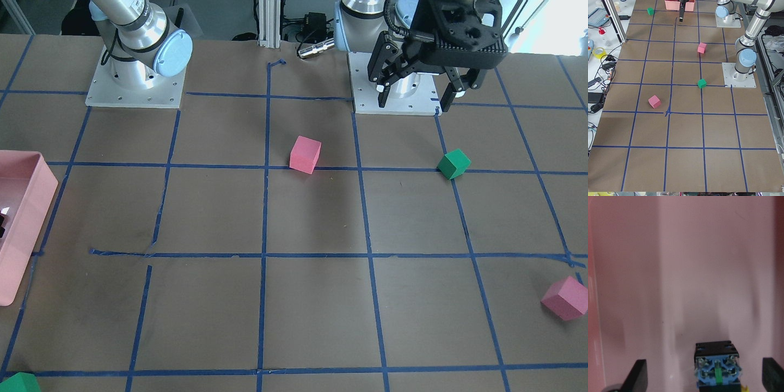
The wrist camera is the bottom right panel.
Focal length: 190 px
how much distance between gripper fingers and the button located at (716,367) 20 millimeters
